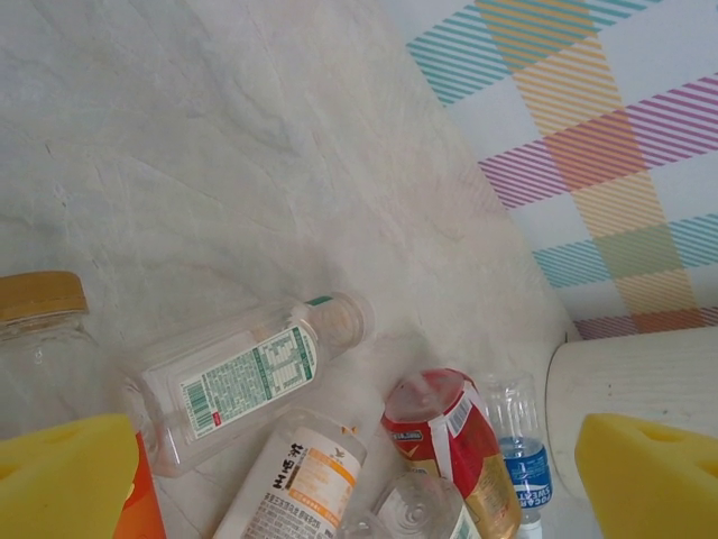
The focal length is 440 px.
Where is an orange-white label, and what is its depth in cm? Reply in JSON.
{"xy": [291, 484], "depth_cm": 22.8}
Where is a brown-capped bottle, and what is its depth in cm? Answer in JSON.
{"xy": [39, 326], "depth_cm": 17.0}
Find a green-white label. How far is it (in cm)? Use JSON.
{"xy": [241, 382], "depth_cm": 20.5}
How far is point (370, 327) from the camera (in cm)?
34.4
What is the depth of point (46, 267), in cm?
20.6
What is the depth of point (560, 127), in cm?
50.5
